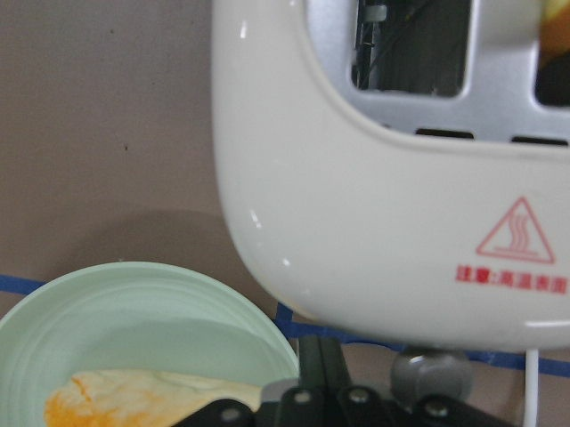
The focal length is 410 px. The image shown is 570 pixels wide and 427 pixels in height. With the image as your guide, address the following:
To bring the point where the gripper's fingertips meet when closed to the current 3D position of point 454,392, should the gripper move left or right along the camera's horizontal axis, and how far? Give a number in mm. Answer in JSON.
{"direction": "right", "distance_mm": 36}

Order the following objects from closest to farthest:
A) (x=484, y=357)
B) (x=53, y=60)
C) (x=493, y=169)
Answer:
(x=493, y=169)
(x=53, y=60)
(x=484, y=357)

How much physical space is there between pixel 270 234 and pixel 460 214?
0.140 feet

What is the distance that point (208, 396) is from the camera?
225 millimetres

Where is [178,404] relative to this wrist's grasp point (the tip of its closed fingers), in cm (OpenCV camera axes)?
(-6.9, 4.3, 5.8)

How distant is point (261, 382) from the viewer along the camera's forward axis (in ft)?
0.826

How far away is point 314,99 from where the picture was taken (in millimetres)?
91

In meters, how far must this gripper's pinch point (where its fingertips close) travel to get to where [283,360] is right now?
0.090

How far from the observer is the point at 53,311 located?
241 mm

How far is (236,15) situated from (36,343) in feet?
0.782

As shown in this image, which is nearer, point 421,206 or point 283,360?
point 421,206

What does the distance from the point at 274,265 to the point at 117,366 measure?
7.82 inches

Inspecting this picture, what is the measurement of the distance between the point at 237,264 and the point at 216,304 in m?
0.026

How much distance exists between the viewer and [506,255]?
0.298 ft

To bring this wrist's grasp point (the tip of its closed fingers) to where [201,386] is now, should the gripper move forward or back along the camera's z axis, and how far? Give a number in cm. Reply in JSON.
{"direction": "forward", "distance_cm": 7.5}

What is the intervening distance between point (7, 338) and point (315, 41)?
0.809 feet

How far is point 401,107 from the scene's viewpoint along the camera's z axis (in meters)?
0.094

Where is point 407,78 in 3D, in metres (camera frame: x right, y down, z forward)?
(0.041, -0.046, 0.140)

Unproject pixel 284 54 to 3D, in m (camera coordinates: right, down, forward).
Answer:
(0.000, -0.035, 0.091)

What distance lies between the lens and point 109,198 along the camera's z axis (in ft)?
0.813

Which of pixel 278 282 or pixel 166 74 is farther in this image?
pixel 166 74

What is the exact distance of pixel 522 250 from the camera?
3.57 inches

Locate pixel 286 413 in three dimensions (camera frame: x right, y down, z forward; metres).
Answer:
(0.000, 0.052, 0.107)

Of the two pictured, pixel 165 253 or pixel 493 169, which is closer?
pixel 493 169

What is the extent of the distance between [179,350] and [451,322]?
197mm

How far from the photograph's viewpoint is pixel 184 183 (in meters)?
0.248

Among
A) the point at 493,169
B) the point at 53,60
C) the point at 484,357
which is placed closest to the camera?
the point at 493,169
